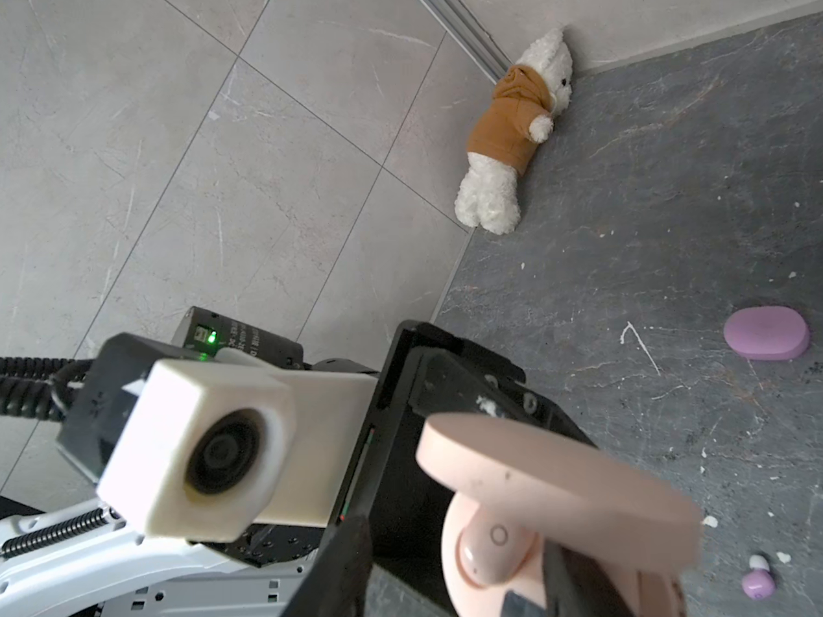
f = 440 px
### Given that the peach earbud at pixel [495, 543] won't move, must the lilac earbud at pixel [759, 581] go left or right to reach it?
Left.

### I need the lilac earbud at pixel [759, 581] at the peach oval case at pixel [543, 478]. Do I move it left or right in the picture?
Left.

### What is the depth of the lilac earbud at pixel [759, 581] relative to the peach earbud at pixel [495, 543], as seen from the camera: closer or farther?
Farther.

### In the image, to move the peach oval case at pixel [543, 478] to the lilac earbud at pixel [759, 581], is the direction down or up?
Down.

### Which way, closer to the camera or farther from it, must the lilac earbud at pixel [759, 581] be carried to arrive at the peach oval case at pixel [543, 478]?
Closer.

